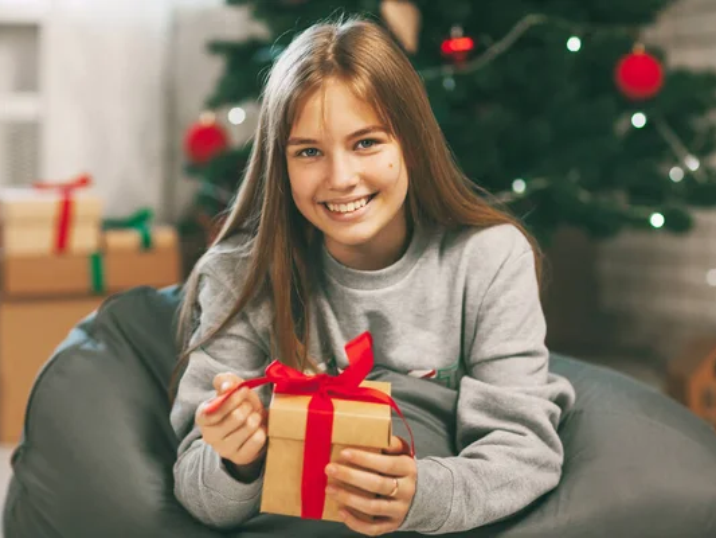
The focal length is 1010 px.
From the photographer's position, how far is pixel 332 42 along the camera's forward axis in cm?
132

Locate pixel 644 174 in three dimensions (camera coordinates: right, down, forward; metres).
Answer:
(0.76, -0.25, 2.68)

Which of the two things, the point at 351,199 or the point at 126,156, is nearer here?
the point at 351,199

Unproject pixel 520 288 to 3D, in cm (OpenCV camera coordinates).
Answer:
(22, 3, 139)

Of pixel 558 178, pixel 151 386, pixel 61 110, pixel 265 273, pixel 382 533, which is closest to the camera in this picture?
pixel 382 533

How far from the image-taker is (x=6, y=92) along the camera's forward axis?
119 inches

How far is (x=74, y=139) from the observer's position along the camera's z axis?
303 centimetres

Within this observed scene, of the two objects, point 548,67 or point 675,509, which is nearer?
point 675,509

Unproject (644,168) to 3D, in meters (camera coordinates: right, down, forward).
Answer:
(0.76, -0.26, 2.68)

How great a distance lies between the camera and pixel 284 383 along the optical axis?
1.12 meters

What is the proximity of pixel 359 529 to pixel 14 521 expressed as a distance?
648 millimetres

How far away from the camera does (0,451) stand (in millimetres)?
2453

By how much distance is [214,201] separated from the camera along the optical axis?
2837 mm

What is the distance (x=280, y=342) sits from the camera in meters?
1.35

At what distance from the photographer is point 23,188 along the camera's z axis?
114 inches

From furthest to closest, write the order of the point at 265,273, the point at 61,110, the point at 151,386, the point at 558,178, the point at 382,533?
1. the point at 61,110
2. the point at 558,178
3. the point at 151,386
4. the point at 265,273
5. the point at 382,533

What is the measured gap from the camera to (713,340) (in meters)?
2.62

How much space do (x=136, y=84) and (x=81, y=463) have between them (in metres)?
1.89

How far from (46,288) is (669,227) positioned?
161cm

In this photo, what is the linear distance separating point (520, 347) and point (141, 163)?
2051 mm

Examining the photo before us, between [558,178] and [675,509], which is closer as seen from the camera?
[675,509]

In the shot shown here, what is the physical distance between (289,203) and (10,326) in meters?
1.35

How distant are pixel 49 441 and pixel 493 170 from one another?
4.86 feet
